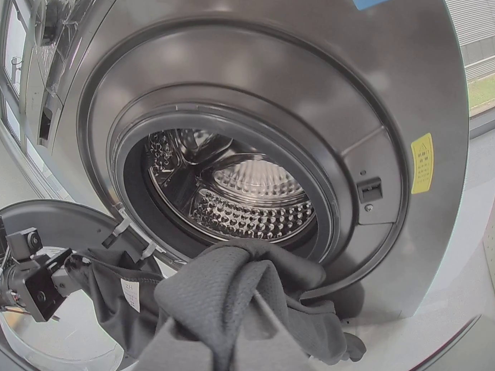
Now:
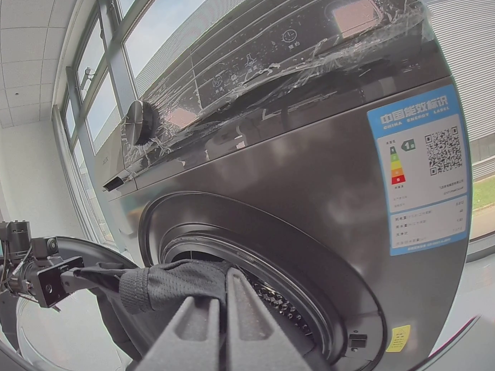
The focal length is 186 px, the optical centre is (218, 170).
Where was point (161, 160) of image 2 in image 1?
[73, 46]
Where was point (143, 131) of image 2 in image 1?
[47, 25]
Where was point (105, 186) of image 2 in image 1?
[41, 136]
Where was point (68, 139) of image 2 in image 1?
[17, 142]
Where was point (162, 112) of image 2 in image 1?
out of view
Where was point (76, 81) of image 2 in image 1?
[6, 77]
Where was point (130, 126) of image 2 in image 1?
[38, 31]
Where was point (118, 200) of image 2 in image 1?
[56, 143]
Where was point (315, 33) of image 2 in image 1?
out of view
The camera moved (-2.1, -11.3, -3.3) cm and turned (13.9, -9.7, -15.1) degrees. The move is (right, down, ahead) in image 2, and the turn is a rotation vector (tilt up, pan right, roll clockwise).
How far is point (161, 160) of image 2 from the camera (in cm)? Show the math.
In image 1: (73, 46)
Lens distortion: too large to triangulate
Depth ≈ 22.6 cm
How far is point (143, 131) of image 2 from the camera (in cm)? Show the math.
In image 1: (47, 25)
Lens distortion: too large to triangulate
Depth ≈ 21.6 cm
